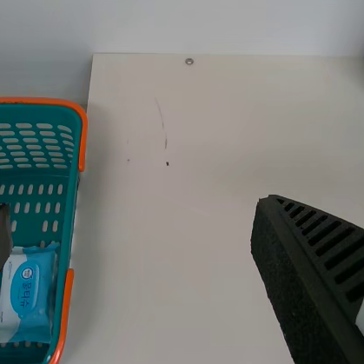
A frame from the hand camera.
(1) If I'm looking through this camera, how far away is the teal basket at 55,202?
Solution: 60.7 centimetres
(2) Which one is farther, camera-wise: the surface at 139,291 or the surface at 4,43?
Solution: The surface at 4,43
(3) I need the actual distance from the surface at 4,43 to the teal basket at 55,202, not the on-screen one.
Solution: 29.1 centimetres
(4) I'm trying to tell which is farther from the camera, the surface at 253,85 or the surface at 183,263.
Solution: The surface at 253,85
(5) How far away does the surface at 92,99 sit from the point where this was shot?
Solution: 54.5 centimetres
